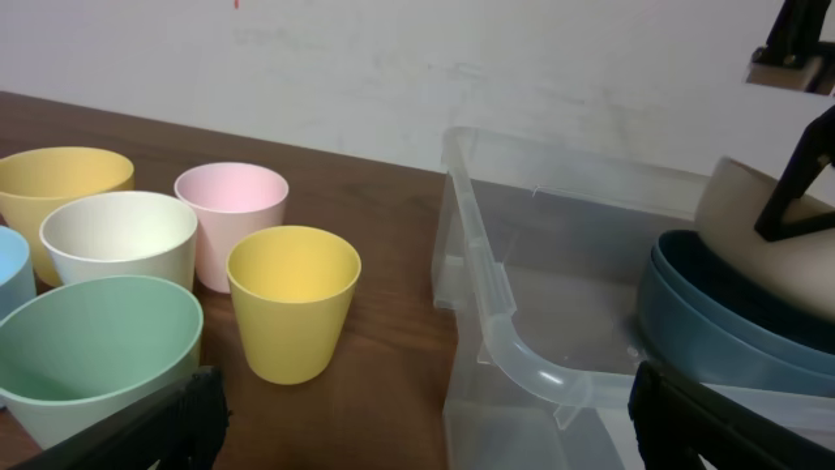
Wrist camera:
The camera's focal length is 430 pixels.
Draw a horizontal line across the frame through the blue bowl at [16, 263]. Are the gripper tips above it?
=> No.
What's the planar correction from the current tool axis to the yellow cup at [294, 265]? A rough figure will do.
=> Left 9 cm, down 7 cm.
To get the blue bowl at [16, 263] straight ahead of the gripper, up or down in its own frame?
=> Down.
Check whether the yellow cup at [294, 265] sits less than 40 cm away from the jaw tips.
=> Yes.
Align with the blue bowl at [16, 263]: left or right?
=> Left.
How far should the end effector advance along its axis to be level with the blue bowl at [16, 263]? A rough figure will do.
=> 11 cm.
